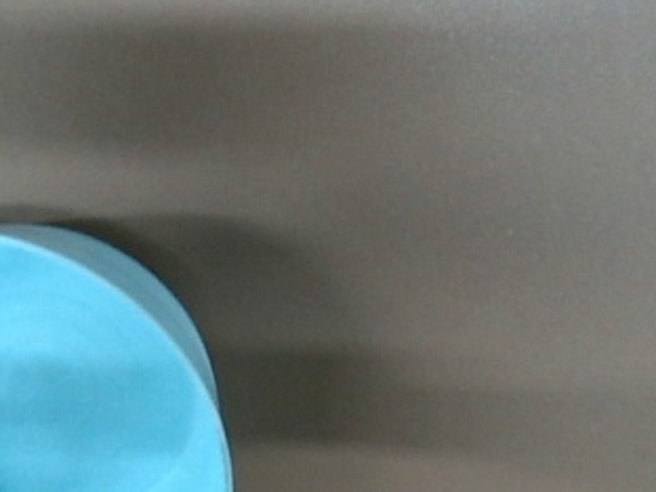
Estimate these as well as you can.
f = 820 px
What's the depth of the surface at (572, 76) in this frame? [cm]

From where the picture was taken, the surface at (572, 76) is about 20.4 cm away.

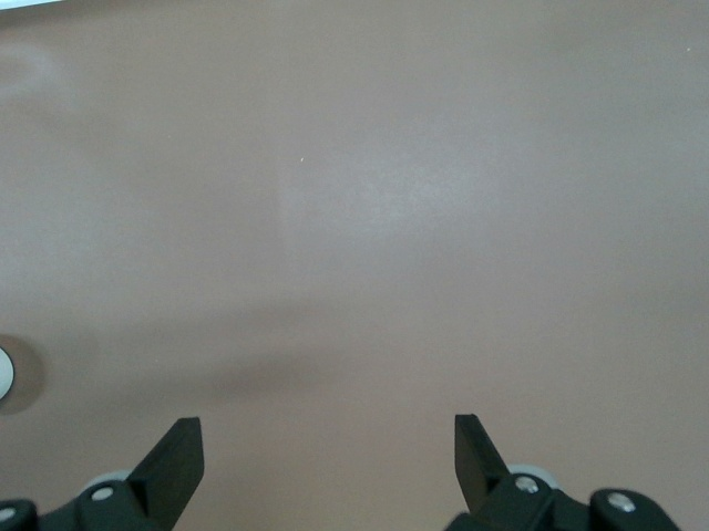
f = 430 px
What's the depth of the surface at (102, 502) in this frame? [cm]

From where the picture was taken, the surface at (102, 502) is about 10.0 cm away.

